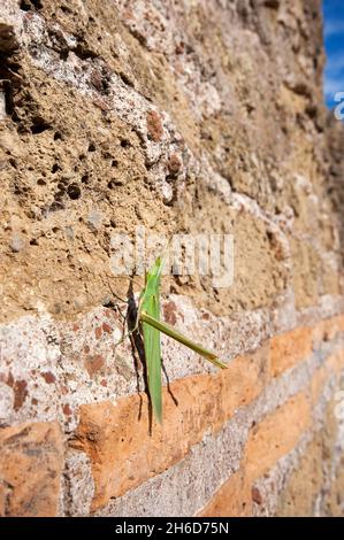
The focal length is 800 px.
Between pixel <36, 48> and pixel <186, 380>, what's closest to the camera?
Pixel <36, 48>.

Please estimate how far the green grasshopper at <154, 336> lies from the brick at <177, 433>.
~5.0 centimeters.

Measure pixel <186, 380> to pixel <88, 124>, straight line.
~12.4 centimeters.

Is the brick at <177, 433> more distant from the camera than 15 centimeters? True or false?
True.

